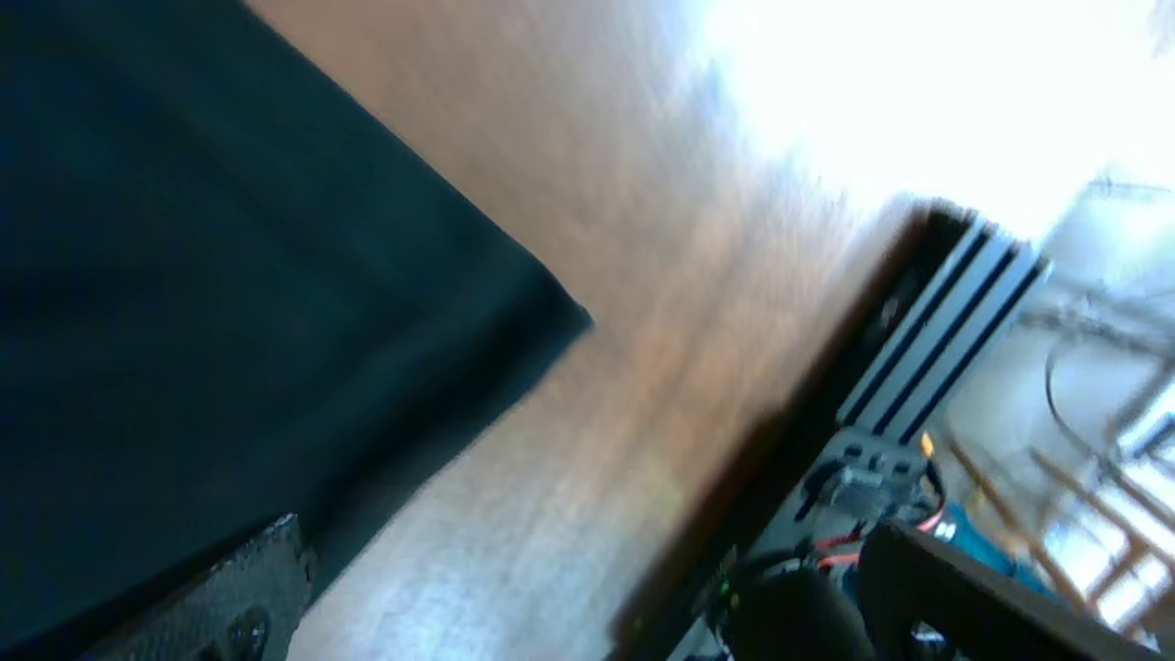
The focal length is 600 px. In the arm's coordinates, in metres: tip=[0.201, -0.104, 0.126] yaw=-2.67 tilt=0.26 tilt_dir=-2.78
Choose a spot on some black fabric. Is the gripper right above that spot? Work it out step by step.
Black fabric: at (283, 320)
Spot straight below the gripper: (484, 262)
Error right in the image ≈ -0.071 m
Error up in the image ≈ -0.016 m
Image right, in the arm's axes = (cos(yaw), sin(yaw)) = (cos(-2.67), sin(-2.67)) = (-0.891, -0.454)
Image up, in the arm's axes = (-sin(yaw), cos(yaw)) = (0.454, -0.891)
Move = error right × image right + error up × image up = -0.071 × (-0.891, -0.454) + (-0.016) × (0.454, -0.891) = (0.056, 0.046) m
Target = tip + move = (0.201, -0.104) + (0.056, 0.046) = (0.257, -0.058) m
Length of the move = √(0.056² + 0.046²) = 0.072 m
Lined up (within 0.02 m)? 0.072 ≥ 0.02, so no
